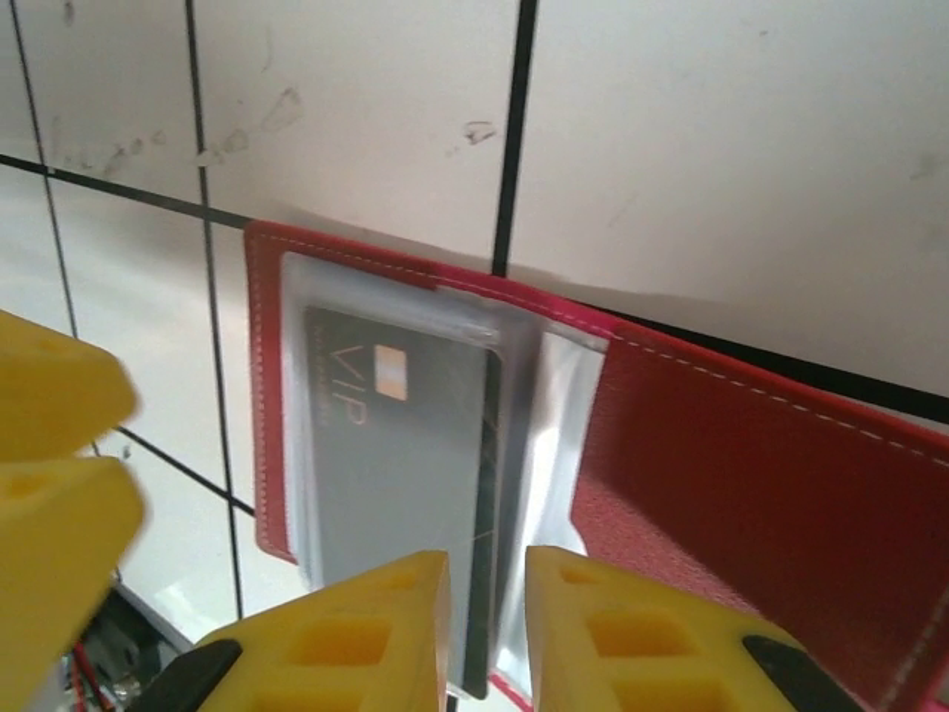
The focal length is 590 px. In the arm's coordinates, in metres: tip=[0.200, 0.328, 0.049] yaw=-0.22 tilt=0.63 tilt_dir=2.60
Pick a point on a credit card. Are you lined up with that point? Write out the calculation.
Credit card: pixel (386, 460)
Going straight down, the gripper lands at: (570, 500)
Offset right in the picture: about -0.043 m
Offset up in the picture: about 0.001 m
Picture right, in the arm's axes = (cos(yaw), sin(yaw)) = (cos(-0.22), sin(-0.22)) = (0.976, -0.218)
Picture up, in the arm's axes = (-sin(yaw), cos(yaw)) = (0.218, 0.976)
Move = offset right * picture right + offset up * picture up = -0.043 * (0.976, -0.218) + 0.001 * (0.218, 0.976) = (-0.042, 0.010) m
New position = tip + move = (0.200, 0.328) + (-0.042, 0.010) = (0.158, 0.338) m
Length of the move = sqrt((-0.042)^2 + 0.010^2) = 0.043 m
Lined up (within 0.02 m)? 0.043 >= 0.02, so no
